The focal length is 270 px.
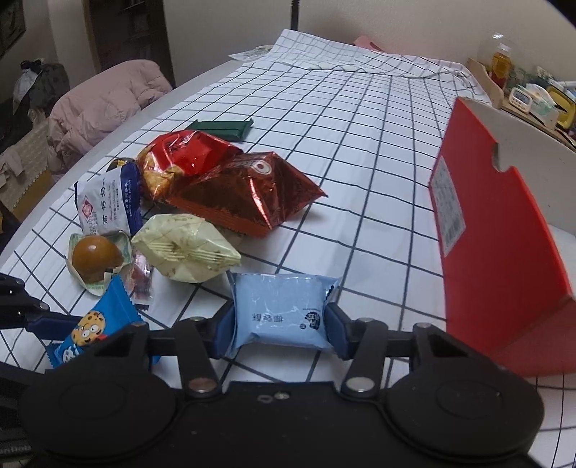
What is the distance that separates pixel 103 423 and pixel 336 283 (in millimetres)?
155

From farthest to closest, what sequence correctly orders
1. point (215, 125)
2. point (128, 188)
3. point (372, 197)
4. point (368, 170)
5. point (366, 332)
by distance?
point (215, 125) → point (368, 170) → point (372, 197) → point (128, 188) → point (366, 332)

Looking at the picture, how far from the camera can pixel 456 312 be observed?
15.3 cm

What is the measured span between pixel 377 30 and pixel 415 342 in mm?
1070

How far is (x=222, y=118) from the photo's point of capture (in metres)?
0.363

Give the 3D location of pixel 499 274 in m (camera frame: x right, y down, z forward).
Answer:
(0.117, 0.016, 0.109)

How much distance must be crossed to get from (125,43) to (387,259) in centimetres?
375.9

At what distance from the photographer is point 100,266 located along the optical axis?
0.574ft

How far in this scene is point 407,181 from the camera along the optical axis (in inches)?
10.40

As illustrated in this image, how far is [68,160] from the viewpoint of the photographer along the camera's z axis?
756 millimetres

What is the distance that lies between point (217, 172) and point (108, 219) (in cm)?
10.8

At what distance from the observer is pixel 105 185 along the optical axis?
0.194 meters

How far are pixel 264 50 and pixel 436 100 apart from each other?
558 millimetres

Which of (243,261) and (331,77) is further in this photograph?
(331,77)

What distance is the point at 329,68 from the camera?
548 millimetres

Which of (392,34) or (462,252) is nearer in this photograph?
(462,252)

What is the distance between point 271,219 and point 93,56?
7.478 feet

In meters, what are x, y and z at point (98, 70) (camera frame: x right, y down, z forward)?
(-1.435, -1.357, 1.371)

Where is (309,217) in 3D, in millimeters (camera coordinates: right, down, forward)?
(22, -24, 230)

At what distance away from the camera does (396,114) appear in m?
0.386

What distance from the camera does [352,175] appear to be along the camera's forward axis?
0.884 ft

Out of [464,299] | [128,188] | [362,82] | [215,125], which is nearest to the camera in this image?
[464,299]
